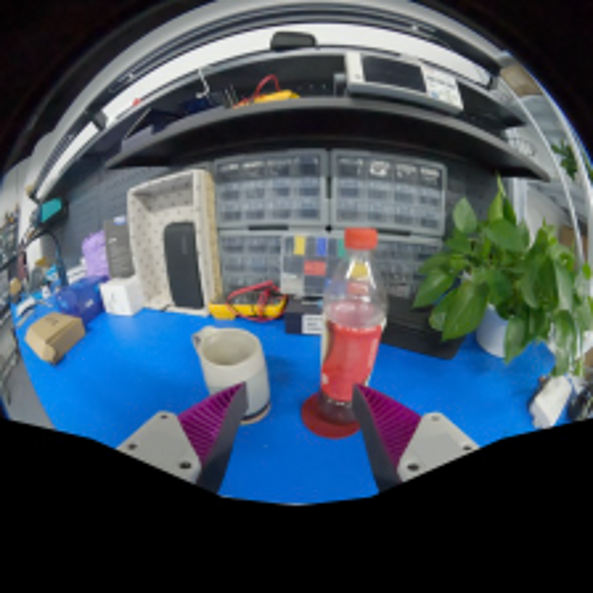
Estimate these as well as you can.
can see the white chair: NO
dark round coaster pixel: (324, 427)
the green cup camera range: Not in the image
